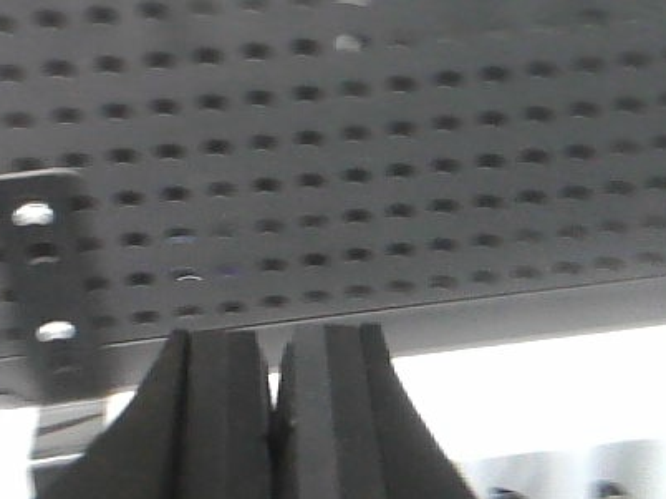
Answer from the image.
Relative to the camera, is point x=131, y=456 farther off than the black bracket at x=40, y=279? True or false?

False

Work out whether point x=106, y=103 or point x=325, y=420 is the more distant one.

point x=106, y=103

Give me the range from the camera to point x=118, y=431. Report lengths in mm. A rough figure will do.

85

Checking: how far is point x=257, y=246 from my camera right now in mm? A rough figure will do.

298

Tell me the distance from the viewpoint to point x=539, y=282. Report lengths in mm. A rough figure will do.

324

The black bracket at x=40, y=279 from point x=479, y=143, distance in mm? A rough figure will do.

163

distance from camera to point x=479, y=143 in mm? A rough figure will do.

296

